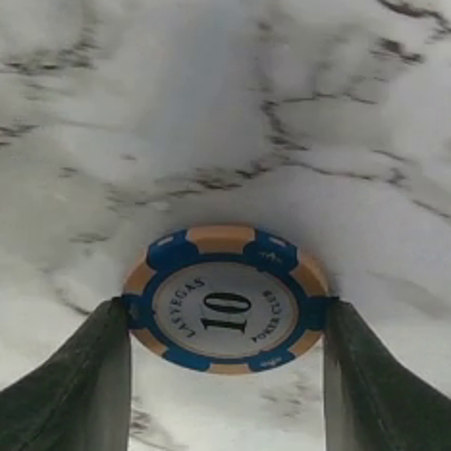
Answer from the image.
**How wide is the poker chip at (222, 299), so I know how far to open the claw?**
0.040 metres

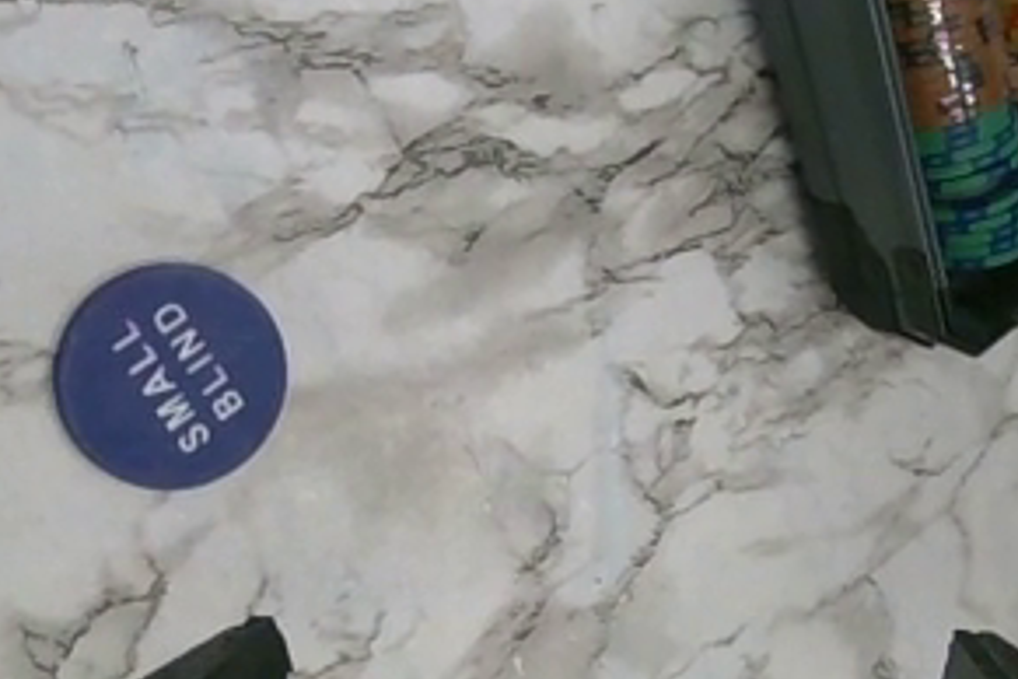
**How wide is the blue disc at (166, 355), so I know how far to open the claw?**
0.047 metres

